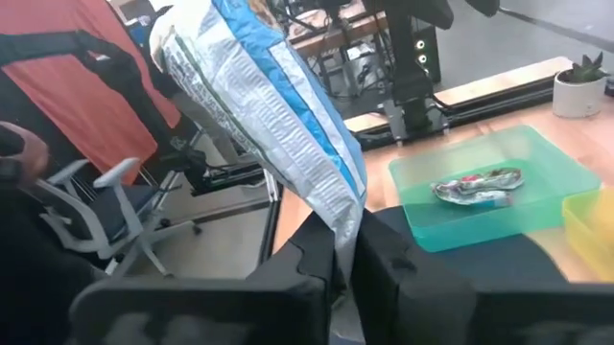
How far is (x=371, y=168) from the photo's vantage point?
730 millimetres

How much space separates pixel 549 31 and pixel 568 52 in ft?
1.714

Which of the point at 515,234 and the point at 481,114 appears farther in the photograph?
the point at 481,114

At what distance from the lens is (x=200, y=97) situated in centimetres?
8.6

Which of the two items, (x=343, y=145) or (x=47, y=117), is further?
(x=47, y=117)

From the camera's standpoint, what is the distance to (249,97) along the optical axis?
0.269 ft

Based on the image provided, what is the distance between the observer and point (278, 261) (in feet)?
0.218

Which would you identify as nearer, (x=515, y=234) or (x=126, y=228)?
(x=515, y=234)

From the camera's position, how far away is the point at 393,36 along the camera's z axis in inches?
24.54

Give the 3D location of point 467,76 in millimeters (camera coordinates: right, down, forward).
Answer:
(1383, -805, 2632)

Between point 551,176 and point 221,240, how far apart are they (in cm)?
185.3

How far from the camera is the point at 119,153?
7.791ft

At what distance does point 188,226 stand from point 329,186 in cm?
238.3

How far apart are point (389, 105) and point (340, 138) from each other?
0.773 m

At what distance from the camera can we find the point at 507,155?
58.5 centimetres

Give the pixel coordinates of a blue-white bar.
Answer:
[279, 106]

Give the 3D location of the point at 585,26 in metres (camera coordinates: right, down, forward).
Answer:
(2.320, -1.193, 2.543)

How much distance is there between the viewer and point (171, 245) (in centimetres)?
217.2
